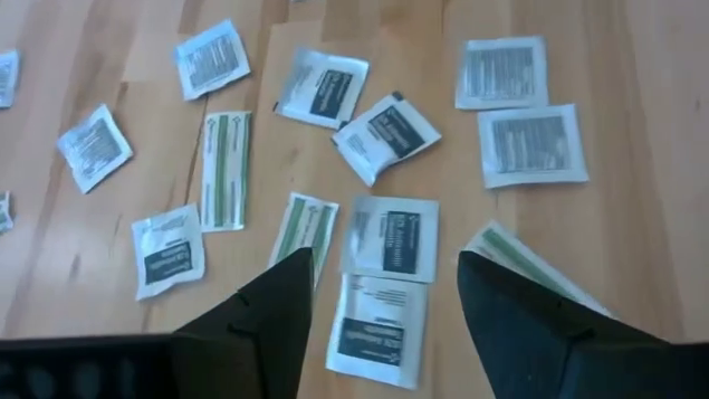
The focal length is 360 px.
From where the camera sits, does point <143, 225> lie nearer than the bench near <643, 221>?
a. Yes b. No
b
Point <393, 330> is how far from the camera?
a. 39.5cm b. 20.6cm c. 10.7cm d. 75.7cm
b
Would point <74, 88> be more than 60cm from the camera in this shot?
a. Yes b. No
b
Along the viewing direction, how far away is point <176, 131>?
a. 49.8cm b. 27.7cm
b
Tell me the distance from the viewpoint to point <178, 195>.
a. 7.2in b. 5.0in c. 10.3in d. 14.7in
c
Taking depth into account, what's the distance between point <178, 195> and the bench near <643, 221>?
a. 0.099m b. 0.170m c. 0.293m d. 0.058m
c
